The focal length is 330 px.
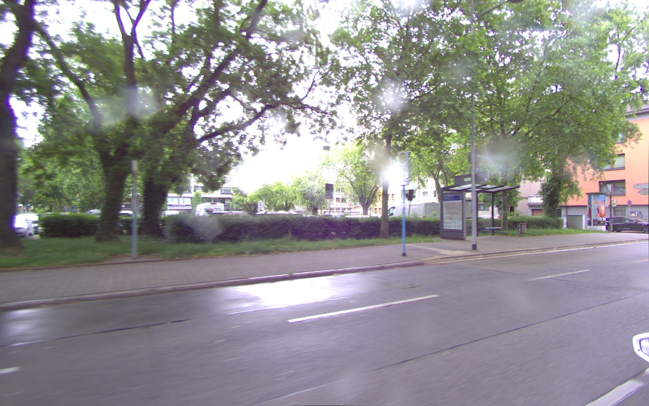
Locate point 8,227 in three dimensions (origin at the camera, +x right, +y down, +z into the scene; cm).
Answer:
(-911, 60, 951)

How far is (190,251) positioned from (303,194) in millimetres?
55526

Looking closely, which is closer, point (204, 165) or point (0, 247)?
point (0, 247)

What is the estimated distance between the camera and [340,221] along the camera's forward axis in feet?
57.2

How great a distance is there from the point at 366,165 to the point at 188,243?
12945 millimetres

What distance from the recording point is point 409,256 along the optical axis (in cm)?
1066

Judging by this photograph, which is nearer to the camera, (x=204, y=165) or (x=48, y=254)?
(x=48, y=254)

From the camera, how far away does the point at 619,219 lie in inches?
1198

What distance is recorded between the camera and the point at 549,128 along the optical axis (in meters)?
19.2

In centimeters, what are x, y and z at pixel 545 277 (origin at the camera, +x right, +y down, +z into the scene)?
(505, 160, 771)

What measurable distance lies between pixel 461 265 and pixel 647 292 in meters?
3.95

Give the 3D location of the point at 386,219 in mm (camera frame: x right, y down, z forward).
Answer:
(3285, 742, 18306)

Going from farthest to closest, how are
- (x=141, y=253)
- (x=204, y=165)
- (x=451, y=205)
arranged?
(x=204, y=165), (x=451, y=205), (x=141, y=253)

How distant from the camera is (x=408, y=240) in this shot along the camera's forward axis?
1490cm

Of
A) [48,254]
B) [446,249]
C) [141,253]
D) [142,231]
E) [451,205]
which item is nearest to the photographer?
[48,254]

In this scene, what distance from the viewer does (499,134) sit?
69.8 feet

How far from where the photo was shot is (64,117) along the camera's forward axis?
1511 cm

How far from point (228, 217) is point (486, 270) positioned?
9.77 metres

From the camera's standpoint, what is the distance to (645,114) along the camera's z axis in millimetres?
34924

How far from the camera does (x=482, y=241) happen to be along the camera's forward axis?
15.1 metres

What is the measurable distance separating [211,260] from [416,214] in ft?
45.1

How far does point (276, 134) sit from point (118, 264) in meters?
19.4

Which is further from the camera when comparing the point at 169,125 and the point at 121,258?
the point at 169,125
